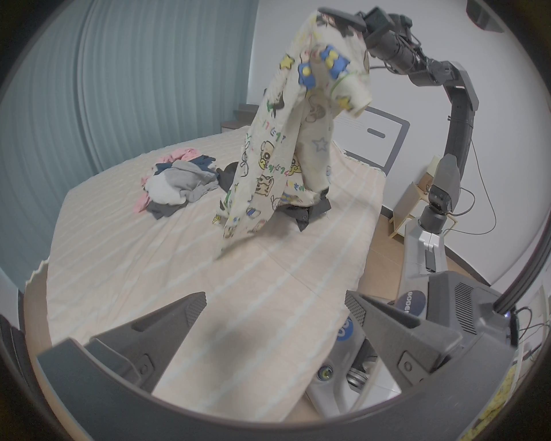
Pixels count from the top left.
Operator: Quick one: depth of point 281,332?
(A) 15.6 centimetres
(B) 24.7 centimetres
Robot: B
Operator: Can you tell me whether point 370,259 or point 157,269 is closer to the camera?
(A) point 370,259
(B) point 157,269
Robot: B
Operator: please estimate depth for point 279,279
(A) 53.4 centimetres
(B) 33.1 centimetres
Robot: B
Operator: Please determine how far apart point 281,332 and point 157,269 are.
(A) 31.8 centimetres
(B) 7.4 centimetres
(C) 15.3 centimetres
Robot: A
